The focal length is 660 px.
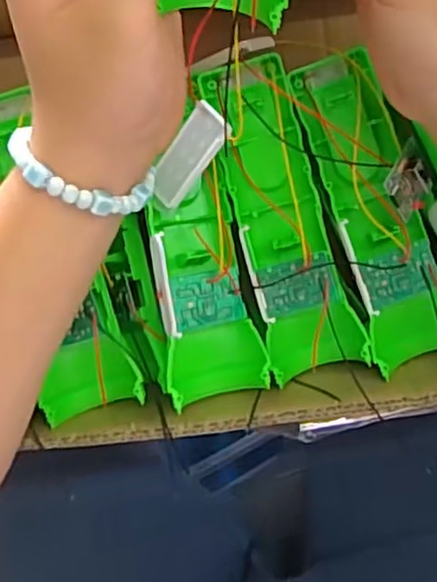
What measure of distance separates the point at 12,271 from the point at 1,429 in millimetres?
80

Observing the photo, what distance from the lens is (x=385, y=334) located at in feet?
1.154

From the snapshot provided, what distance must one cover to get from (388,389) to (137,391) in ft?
0.410

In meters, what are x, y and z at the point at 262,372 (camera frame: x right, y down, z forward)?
(0.023, 0.040, 0.338)

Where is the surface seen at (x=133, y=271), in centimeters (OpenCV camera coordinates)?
(-4.2, -1.1, 34.2)

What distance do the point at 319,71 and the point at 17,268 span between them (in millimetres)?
172

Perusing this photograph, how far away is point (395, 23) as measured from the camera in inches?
8.67

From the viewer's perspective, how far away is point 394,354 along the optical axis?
35.0 cm

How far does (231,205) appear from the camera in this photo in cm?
32.6

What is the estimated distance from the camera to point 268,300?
1.087 ft

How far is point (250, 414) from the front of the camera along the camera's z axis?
330mm

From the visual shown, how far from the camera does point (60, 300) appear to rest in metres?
0.281

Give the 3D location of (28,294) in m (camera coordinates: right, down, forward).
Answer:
(-0.074, 0.000, 0.275)

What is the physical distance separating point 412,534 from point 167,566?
0.188 meters

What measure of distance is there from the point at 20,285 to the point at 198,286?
0.085 meters

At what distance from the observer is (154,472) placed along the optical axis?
558 millimetres

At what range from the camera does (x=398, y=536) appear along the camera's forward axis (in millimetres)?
517
